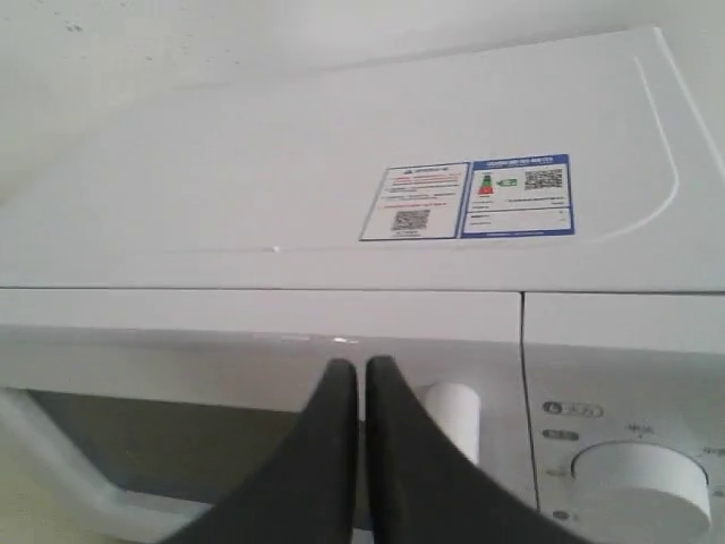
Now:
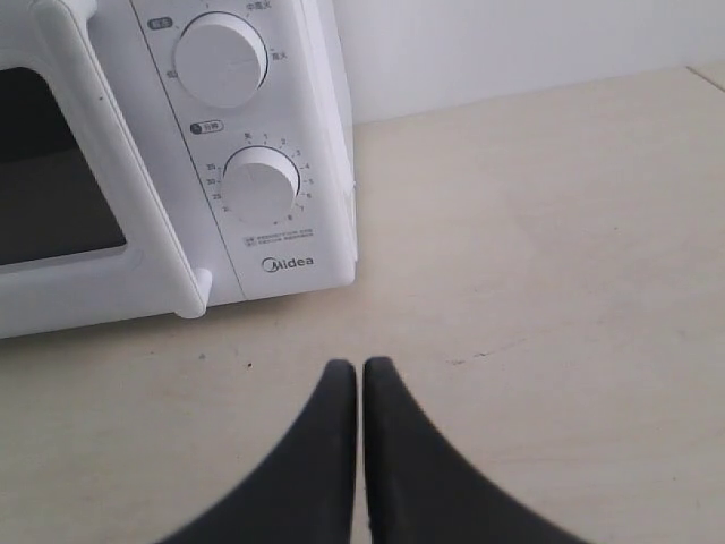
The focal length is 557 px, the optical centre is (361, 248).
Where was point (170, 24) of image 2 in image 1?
[574, 438]
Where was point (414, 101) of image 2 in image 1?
out of view
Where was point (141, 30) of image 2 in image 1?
[529, 433]
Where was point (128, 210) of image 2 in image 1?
out of view
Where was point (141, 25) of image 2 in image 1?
[531, 430]
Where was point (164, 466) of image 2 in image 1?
out of view
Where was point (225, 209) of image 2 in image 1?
out of view
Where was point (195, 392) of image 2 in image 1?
out of view
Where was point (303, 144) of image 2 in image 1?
out of view
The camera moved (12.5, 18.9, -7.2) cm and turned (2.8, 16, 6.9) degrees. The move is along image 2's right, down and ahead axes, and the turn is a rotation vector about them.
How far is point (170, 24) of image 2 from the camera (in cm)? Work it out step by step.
In image 1: (574, 438)
Lens distortion: small
Corrected for the turn = (574, 438) rotated by (-2.8, -16, -6.9) degrees = (433, 438)
Parallax in y = 438 - 24 = 414 px
Pixels from centre = 438 - 248 = 190 px
Depth = (focal length * move down - pixels from centre * move ahead) / parallax = (557 * 18.9 - 190 * (-7.2)) / 414 = (10527.3 - (-1368)) / 414 = 11895.3 / 414 = 28.7 cm
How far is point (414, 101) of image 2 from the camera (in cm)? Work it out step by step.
In image 1: out of view, so can't triangulate
Depth by eye ≈ 66.0 cm
